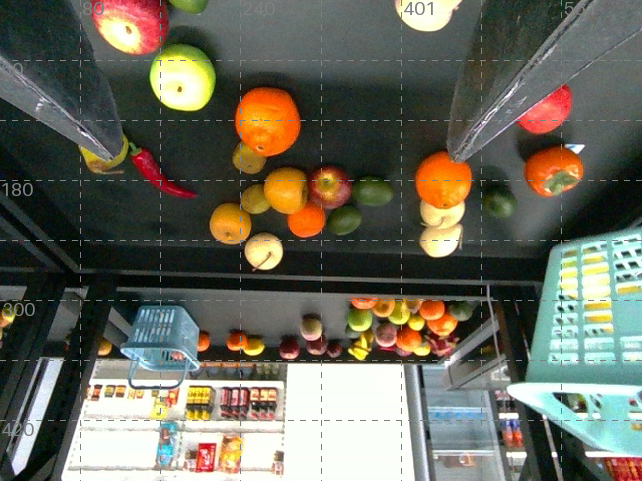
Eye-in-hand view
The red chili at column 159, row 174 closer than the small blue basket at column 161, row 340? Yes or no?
Yes.
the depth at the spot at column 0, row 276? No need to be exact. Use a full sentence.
The distance between the lens and the spot at column 0, row 276 is 111 cm.
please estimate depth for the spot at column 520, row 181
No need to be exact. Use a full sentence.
The camera's distance to the spot at column 520, row 181 comes out to 79 cm.
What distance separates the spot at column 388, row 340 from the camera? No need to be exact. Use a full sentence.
The estimated depth of the spot at column 388, row 340 from the camera is 159 cm.
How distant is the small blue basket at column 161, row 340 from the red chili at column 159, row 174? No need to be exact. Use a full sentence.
Between the red chili at column 159, row 174 and the small blue basket at column 161, row 340, the distance is 82 cm.
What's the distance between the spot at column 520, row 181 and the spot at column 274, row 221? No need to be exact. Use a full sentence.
Going straight from the spot at column 520, row 181 to the spot at column 274, row 221 covers 53 cm.
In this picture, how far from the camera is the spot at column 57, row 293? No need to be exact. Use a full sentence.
The spot at column 57, row 293 is at a depth of 104 cm.
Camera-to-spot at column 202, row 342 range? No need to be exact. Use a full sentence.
The spot at column 202, row 342 appears at a camera distance of 173 cm.
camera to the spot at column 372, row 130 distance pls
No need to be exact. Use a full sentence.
In this image, the depth of the spot at column 372, row 130 is roughly 67 cm.
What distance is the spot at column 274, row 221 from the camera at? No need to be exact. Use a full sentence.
The camera's distance to the spot at column 274, row 221 comes out to 93 cm.
